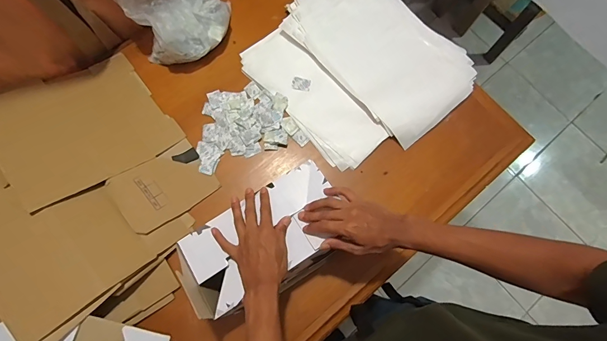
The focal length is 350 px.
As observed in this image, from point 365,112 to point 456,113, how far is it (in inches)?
8.12

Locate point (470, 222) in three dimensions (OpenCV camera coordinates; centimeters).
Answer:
(75.0, 23.4, 155.3)

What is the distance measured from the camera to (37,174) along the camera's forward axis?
0.639 metres

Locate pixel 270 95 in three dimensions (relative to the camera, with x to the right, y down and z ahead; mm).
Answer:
(-75, -170, 783)

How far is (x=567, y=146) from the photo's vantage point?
5.381 ft

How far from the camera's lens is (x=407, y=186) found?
0.749 metres

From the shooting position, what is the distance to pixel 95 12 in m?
0.718

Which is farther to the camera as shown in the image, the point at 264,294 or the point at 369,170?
the point at 369,170

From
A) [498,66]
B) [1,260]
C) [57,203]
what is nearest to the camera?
[1,260]

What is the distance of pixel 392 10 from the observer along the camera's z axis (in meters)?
0.821

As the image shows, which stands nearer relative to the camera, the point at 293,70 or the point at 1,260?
the point at 1,260

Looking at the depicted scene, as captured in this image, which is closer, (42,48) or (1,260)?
(1,260)

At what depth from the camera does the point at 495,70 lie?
1.709 m

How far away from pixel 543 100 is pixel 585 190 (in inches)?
18.09

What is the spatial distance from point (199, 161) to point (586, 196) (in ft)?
5.722

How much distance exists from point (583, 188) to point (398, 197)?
4.581ft

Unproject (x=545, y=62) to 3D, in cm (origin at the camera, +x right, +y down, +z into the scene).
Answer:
(122.9, -54.9, 175.9)

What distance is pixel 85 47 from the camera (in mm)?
750

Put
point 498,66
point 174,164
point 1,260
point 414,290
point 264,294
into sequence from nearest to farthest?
point 264,294, point 1,260, point 174,164, point 414,290, point 498,66

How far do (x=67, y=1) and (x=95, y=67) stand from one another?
197mm

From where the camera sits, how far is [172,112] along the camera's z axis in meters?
0.775

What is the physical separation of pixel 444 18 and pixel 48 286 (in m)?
1.955

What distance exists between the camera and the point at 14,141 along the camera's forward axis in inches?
25.70
